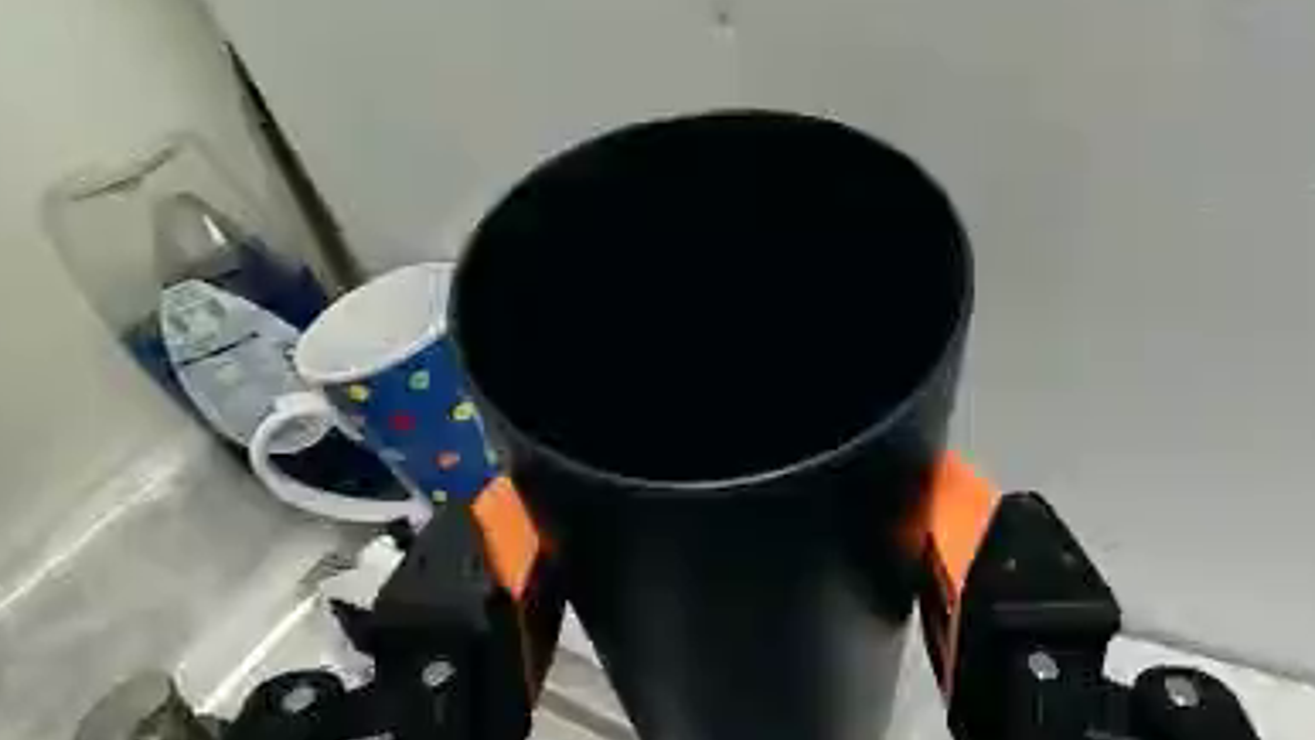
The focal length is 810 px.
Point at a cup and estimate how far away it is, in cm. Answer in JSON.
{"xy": [379, 363], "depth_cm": 35.8}
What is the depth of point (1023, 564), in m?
0.13
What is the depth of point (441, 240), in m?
0.41
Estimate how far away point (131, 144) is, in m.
0.41
